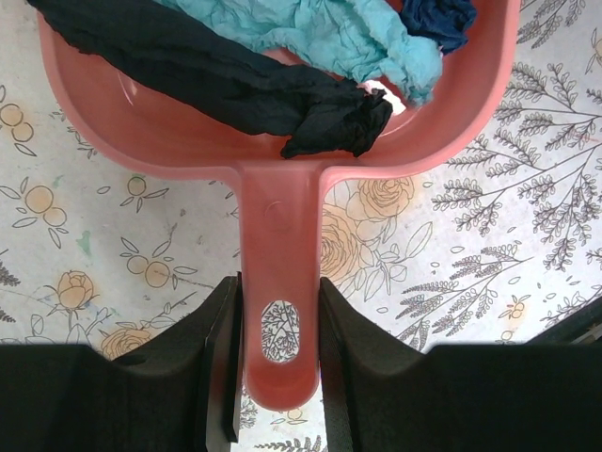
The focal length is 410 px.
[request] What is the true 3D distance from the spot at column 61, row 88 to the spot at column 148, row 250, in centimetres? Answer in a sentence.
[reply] I get 8.9 centimeters.
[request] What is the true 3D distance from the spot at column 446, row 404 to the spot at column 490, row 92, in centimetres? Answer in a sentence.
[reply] I get 11.1 centimeters.
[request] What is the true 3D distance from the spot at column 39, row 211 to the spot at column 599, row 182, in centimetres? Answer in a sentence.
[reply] I get 26.8 centimeters.
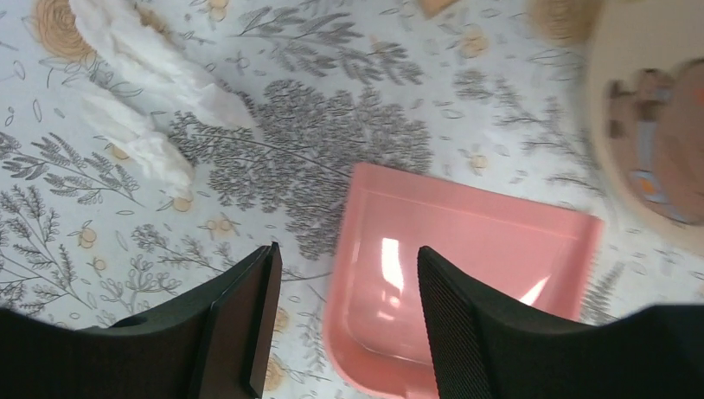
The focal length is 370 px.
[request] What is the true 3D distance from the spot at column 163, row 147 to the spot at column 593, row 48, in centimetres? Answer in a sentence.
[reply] I get 23.3 centimeters.
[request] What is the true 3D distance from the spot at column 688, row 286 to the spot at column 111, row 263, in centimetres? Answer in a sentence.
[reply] I get 35.9 centimeters.
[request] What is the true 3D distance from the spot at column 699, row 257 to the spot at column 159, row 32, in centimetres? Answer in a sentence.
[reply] I get 34.4 centimeters.
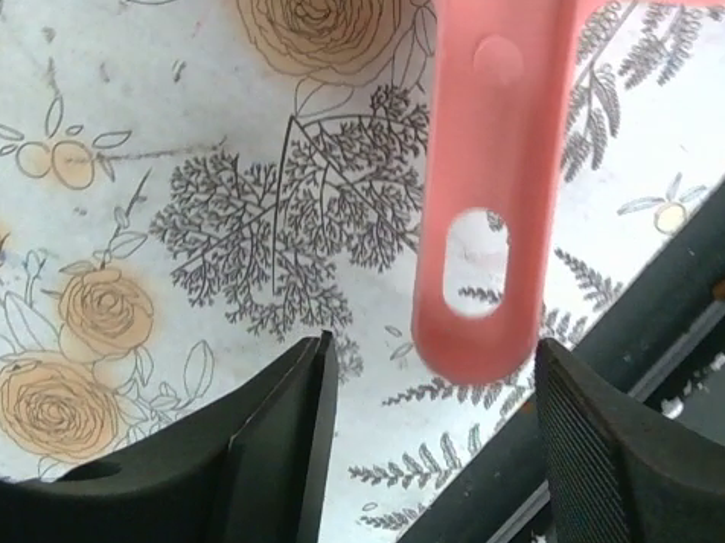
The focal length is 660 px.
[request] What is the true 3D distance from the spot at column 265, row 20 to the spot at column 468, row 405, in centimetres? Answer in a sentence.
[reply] I get 11.9 centimeters.
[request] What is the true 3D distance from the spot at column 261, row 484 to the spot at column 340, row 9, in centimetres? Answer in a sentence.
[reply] I get 11.0 centimeters.
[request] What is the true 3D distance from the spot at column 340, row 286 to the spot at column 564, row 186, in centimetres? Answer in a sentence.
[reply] I get 6.6 centimeters.
